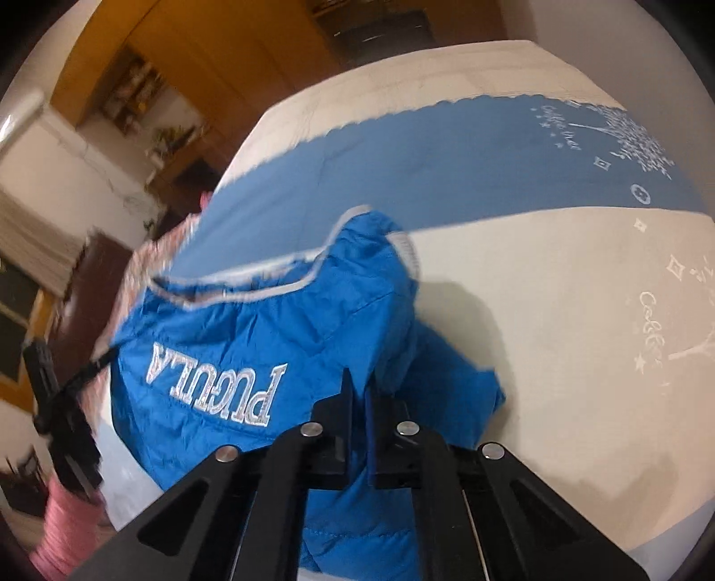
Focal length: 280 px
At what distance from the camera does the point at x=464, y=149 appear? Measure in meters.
Depth: 0.263m.

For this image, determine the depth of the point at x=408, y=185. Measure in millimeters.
About 270mm from the camera.

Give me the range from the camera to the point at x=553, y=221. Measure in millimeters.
Close to 184mm.

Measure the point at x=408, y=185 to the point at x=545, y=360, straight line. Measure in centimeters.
It's about 21.6cm.

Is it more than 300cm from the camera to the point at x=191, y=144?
No

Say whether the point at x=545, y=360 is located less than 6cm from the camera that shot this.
No

